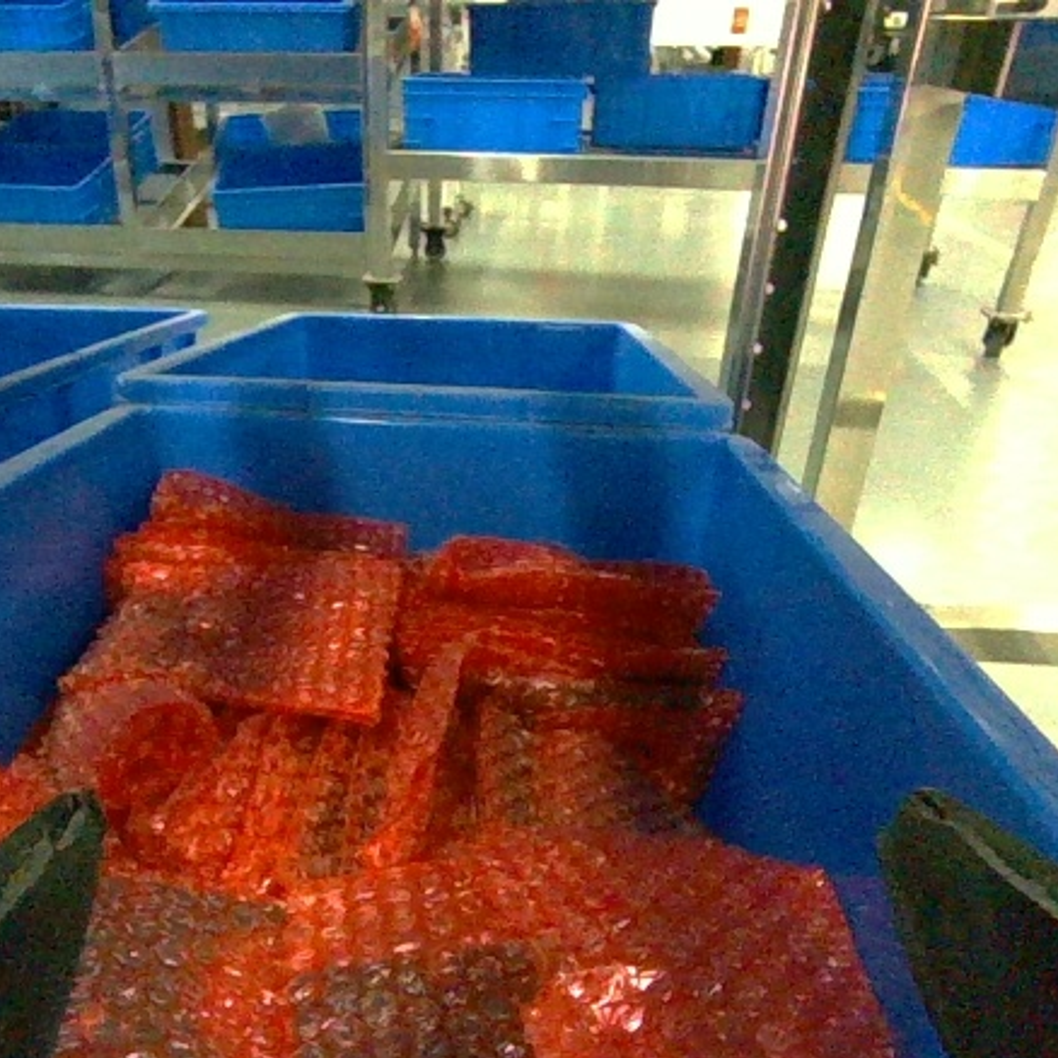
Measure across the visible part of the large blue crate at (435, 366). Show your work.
Actual size ≈ 34.8 cm
Edge pixels: (176, 357), (702, 377)
Size in pixels = √((702 - 176)² + (377 - 357)²) = 526 px
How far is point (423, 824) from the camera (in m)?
0.32
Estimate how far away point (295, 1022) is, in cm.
24.3
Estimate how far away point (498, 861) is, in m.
0.28
